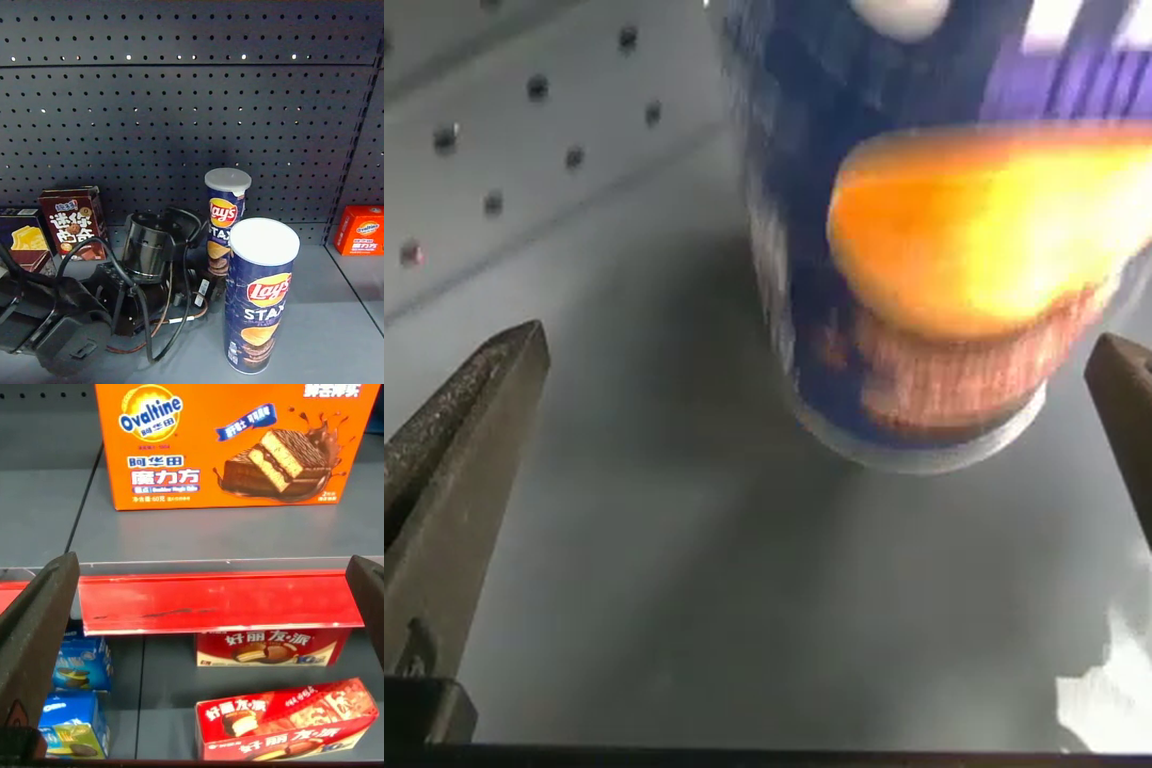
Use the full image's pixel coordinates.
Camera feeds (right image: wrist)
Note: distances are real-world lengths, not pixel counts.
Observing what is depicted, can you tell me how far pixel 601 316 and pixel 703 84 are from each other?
69 millimetres

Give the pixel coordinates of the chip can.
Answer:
(934, 255)

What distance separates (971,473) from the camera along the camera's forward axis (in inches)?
6.27

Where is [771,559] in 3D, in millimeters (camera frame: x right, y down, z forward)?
(1, 39, 155)

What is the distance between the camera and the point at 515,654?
151mm

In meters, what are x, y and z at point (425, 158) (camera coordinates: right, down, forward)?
(-0.080, -0.053, 0.163)

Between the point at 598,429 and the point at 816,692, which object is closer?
the point at 816,692

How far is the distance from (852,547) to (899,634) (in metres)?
0.021

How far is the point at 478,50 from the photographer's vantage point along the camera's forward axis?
5.96 inches

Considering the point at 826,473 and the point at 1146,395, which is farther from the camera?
the point at 826,473

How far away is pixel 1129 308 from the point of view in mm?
180

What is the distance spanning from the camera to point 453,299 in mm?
193

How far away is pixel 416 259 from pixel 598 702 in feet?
0.396

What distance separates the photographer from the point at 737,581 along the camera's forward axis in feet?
0.503

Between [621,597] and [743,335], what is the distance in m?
0.070

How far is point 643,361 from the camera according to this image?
17.8 centimetres

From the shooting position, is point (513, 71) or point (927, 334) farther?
point (513, 71)

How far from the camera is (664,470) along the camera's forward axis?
0.166 m
